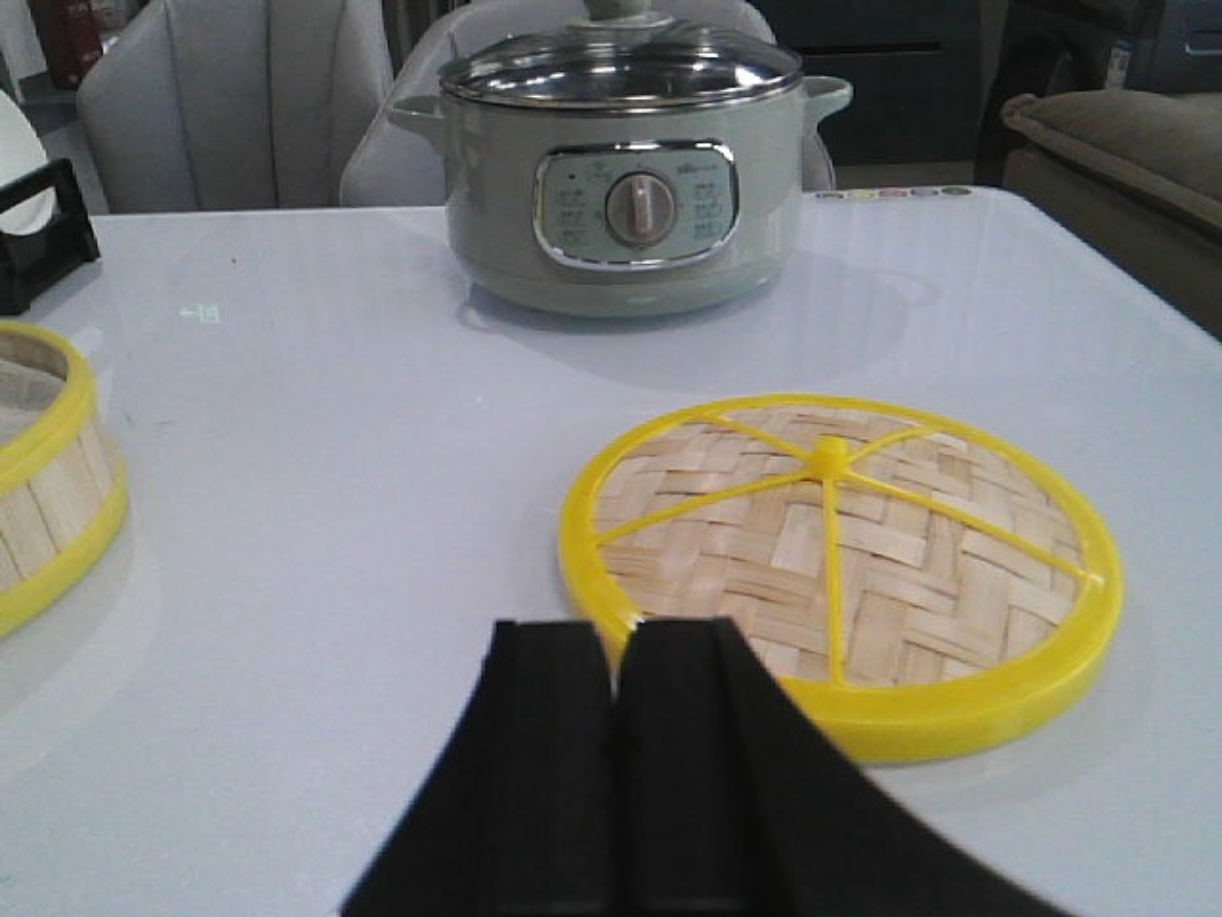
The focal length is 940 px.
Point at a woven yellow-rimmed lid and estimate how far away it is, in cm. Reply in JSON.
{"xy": [919, 577], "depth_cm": 33.8}
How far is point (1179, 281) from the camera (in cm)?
122.5
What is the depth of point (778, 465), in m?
0.39
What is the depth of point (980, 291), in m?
0.66
